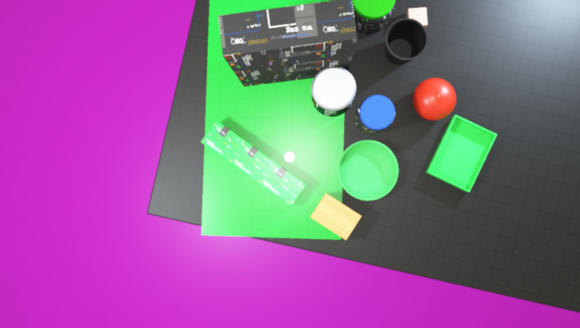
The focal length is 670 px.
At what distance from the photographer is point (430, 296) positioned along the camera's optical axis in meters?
2.038

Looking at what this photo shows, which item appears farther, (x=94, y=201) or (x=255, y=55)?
(x=94, y=201)

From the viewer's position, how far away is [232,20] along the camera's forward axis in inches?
36.90

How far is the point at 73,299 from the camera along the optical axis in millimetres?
2077

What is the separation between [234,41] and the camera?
93.6 cm

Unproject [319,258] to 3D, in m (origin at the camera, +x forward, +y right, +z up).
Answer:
(2.054, 0.090, -0.292)

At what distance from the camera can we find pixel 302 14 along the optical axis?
934 millimetres

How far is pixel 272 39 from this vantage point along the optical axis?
93.4 cm

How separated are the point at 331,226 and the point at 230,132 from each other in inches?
9.54

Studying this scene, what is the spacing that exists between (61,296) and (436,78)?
1445 millimetres

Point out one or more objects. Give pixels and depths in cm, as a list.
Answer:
- jar (375, 115): 111.0 cm
- can (333, 91): 110.4 cm
- box (288, 41): 93.3 cm

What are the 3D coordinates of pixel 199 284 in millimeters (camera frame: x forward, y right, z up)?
(2065, -281, -374)

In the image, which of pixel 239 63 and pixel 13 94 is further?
pixel 13 94

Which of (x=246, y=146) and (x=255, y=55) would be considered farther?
(x=246, y=146)

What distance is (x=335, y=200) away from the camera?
1159mm

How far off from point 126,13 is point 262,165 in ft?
3.757

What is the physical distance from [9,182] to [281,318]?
953 millimetres

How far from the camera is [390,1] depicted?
110.3 cm
